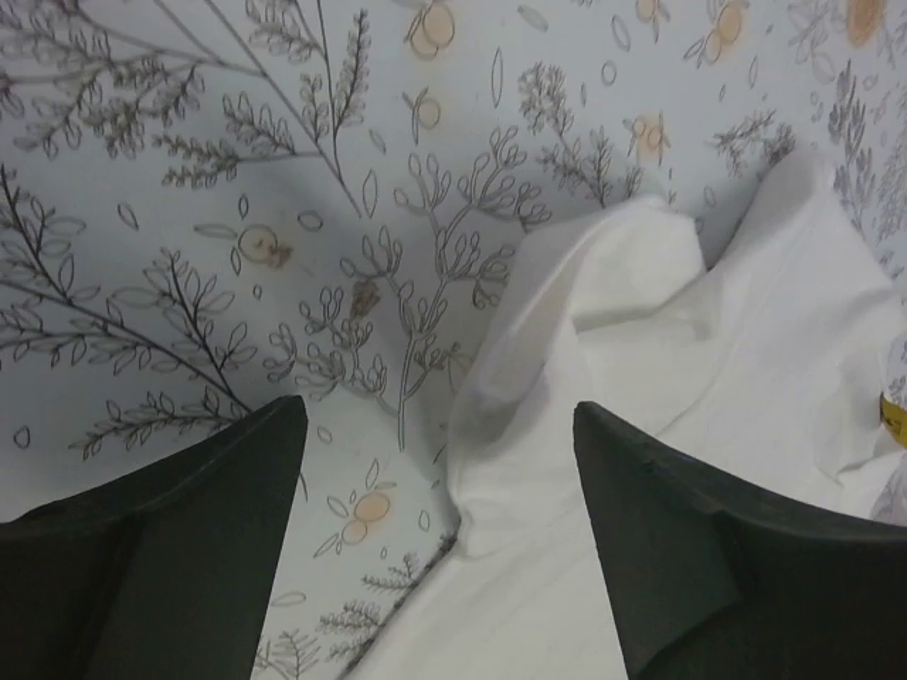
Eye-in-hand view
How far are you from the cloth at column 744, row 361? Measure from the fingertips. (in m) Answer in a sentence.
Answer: The distance separating the cloth at column 744, row 361 from the fingertips is 0.196 m.
